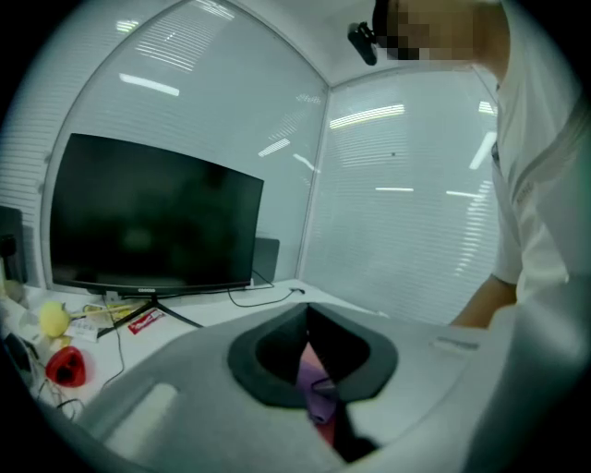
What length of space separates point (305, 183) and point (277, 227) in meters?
0.347

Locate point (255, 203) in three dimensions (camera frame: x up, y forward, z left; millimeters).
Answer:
(109, 459, 155)

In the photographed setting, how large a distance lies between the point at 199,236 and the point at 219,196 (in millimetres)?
131

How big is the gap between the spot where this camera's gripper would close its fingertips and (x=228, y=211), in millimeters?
390

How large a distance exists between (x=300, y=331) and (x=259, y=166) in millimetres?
701

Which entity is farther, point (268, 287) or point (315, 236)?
point (315, 236)

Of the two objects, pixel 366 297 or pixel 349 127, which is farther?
pixel 349 127

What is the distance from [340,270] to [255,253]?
47.7cm

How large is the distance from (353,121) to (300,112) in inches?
14.20

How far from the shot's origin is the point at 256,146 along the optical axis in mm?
589

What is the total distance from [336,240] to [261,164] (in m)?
0.581

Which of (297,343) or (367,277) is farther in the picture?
(367,277)

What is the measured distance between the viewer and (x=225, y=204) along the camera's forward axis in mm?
389

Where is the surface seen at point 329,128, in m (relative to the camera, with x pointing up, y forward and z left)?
(0.794, 0.878, -0.211)

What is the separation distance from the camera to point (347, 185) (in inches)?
30.73

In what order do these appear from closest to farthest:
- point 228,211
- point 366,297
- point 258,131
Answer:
1. point 228,211
2. point 258,131
3. point 366,297

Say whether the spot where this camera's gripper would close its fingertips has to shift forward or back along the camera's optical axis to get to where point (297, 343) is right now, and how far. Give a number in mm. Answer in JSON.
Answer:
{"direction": "back", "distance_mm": 24}

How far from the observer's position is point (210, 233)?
0.367 meters

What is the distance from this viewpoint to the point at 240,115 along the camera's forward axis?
493mm

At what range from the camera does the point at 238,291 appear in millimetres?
606

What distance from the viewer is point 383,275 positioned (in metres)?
0.627

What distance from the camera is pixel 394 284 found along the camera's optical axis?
589mm

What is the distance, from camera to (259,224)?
27.22 inches

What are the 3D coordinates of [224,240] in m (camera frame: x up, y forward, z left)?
(-0.016, 0.402, 0.235)

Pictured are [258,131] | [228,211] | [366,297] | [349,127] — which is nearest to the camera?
[228,211]

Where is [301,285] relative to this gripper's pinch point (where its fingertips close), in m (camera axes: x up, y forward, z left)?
(-0.261, 0.729, 0.003)

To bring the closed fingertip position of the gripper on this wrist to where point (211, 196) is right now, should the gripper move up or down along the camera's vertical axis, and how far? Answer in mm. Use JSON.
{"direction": "up", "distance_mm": 167}
